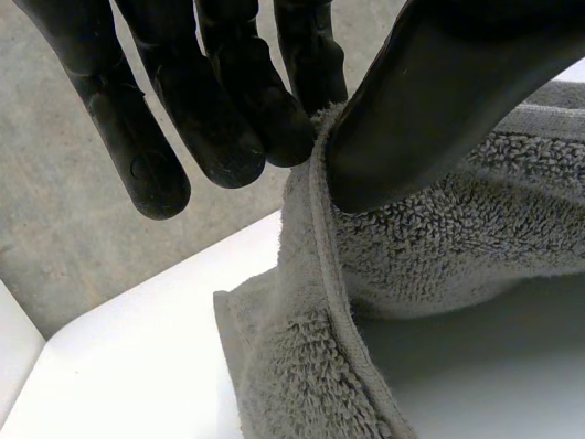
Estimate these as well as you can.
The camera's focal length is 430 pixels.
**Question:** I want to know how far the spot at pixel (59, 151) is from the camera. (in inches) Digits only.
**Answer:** 23.2

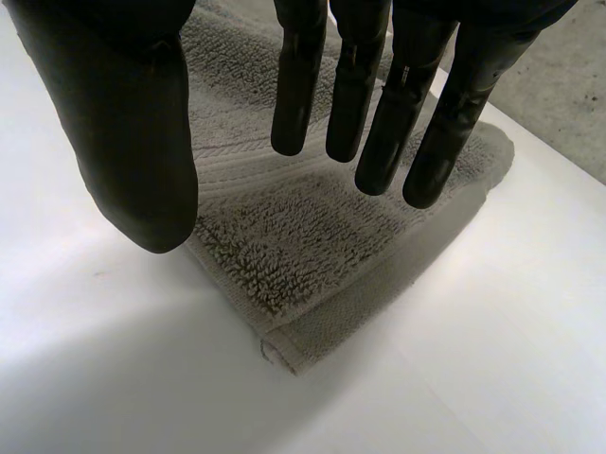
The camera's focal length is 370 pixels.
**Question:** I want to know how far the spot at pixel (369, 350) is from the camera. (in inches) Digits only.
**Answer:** 10.0

